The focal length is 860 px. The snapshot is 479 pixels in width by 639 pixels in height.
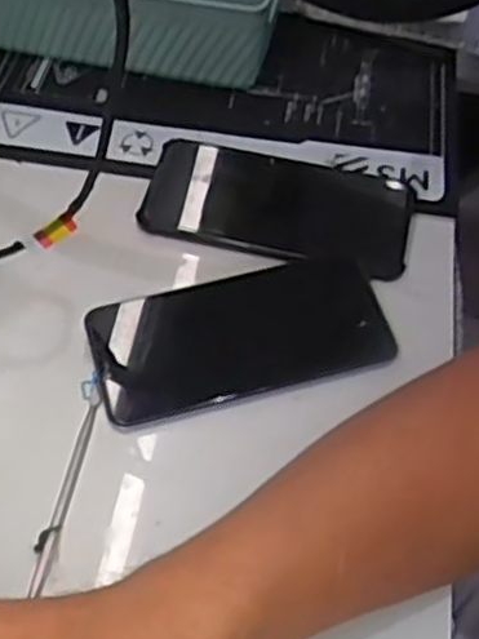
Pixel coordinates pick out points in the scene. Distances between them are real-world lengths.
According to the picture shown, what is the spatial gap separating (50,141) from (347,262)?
0.221 metres

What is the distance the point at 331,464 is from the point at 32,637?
5.52 inches

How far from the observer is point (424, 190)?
560 millimetres

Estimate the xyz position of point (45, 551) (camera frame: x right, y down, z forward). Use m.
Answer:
(-0.092, 0.110, 0.407)

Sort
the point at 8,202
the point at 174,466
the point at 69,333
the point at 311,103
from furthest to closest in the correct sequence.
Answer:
1. the point at 311,103
2. the point at 8,202
3. the point at 69,333
4. the point at 174,466

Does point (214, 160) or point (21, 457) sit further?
point (214, 160)

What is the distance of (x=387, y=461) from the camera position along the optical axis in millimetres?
349

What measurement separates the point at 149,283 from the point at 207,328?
0.059 meters

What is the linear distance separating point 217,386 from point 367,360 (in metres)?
0.086

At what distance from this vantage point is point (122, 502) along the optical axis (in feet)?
1.392

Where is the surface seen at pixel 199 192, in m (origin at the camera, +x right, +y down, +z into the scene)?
(-0.025, -0.079, 0.535)

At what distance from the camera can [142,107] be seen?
59.1 cm

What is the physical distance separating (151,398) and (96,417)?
0.031m

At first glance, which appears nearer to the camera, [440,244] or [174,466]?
[174,466]

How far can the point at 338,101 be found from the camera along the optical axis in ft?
2.018

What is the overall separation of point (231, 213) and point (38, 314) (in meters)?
0.133

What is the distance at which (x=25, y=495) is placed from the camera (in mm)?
433

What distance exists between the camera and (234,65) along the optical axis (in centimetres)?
60.1

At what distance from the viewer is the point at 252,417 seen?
0.459 meters

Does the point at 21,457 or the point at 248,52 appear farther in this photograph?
the point at 248,52

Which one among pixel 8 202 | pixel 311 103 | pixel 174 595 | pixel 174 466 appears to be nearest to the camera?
pixel 174 595

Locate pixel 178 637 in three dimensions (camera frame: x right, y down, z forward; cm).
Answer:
(-2.0, 10.2, 27.8)

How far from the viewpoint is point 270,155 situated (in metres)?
0.569
